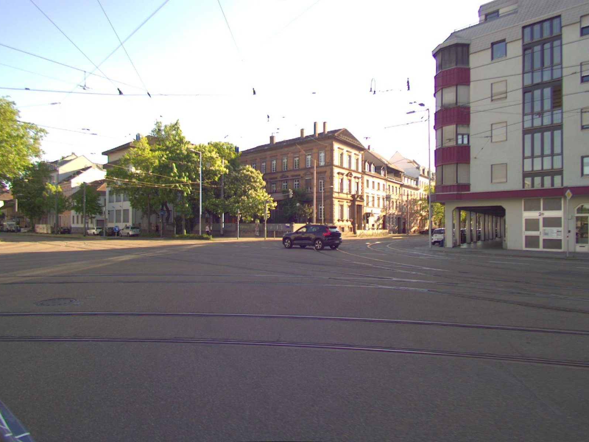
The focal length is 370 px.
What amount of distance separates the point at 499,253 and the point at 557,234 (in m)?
5.60

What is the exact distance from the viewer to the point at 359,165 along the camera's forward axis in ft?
217

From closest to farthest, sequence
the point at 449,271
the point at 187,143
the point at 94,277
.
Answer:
the point at 94,277, the point at 449,271, the point at 187,143

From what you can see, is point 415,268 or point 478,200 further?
point 478,200

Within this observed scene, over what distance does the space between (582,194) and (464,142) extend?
303 inches

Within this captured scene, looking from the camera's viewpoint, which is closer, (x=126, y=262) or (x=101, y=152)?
(x=126, y=262)

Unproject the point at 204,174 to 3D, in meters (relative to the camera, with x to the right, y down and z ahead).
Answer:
(-11.23, -5.68, 45.59)

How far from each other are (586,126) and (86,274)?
27.2 meters

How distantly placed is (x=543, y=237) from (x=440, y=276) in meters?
17.8

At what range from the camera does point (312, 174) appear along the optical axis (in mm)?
60439

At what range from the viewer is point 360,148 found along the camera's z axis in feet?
218

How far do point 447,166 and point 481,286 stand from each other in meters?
20.0

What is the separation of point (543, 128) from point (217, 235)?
36468 millimetres

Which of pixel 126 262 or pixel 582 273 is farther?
pixel 126 262

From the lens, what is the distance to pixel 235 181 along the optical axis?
50767mm

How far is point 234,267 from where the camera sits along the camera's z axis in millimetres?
12680

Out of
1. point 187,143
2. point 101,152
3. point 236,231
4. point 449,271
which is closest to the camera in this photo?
point 449,271

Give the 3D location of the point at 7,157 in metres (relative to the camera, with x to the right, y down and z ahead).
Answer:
(-31.36, -6.69, 39.21)

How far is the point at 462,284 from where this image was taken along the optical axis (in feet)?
30.5

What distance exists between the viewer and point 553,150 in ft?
85.7

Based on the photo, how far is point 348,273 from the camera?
11325mm

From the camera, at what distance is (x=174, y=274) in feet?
34.9

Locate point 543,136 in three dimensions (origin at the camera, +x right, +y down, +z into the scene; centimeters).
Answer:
(1585, -523, 2392)
